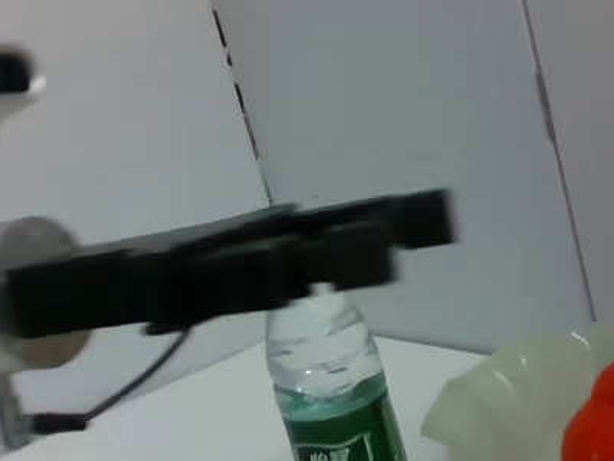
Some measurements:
(1) Is the fruit plate @ (504, 404) nearer the camera than pixel (186, 452) is? Answer yes or no.
Solution: yes
(2) Which has more distance from the camera: the bottle @ (342, 427) or pixel (138, 160)?
Solution: Pixel (138, 160) is further away.
(3) Is pixel (57, 104) at less than 1 metre from the camera? Answer yes or no.
Solution: yes
